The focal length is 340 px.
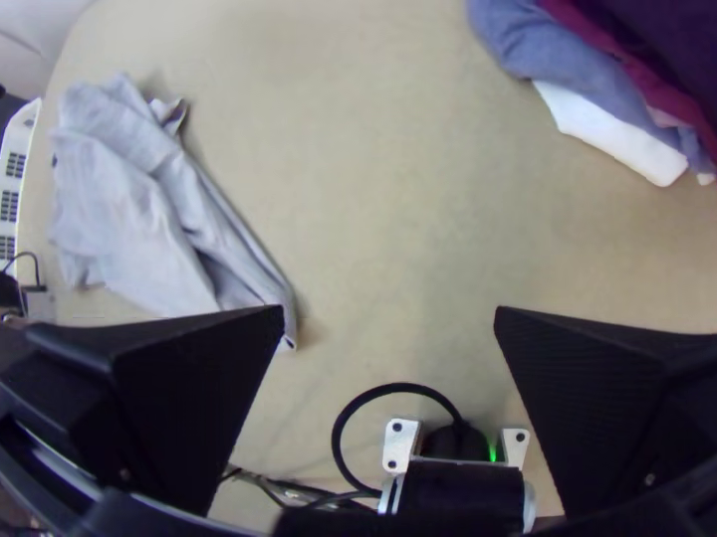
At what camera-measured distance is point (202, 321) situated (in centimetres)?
7.3

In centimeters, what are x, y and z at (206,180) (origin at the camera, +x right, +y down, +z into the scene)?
(-14.9, -8.1, 30.2)

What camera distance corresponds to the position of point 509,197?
23.1cm

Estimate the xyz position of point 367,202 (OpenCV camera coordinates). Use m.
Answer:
(0.007, -0.051, 0.261)

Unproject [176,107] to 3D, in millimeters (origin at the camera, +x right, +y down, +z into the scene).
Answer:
(-207, -169, 310)

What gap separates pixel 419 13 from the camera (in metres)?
0.243

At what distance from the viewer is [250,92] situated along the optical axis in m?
0.291

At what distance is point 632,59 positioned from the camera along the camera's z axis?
117 mm

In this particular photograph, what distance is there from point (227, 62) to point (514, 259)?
0.343 m

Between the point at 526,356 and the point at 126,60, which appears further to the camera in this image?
the point at 126,60

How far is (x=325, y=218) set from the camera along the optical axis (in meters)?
0.271

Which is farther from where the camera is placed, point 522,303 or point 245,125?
point 245,125

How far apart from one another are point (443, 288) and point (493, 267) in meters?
0.040

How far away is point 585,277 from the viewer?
0.709 feet

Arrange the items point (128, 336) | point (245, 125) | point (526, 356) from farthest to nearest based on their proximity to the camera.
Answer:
1. point (245, 125)
2. point (526, 356)
3. point (128, 336)

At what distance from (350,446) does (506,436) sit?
0.131 metres

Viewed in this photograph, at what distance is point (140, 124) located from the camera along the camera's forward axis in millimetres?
296

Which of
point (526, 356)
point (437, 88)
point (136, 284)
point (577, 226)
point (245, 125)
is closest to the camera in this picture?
point (526, 356)

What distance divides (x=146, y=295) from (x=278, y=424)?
201 millimetres

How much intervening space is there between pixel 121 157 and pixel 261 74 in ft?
0.566

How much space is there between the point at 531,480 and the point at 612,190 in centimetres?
25.5

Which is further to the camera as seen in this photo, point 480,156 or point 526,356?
point 480,156

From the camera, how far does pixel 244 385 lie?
85mm
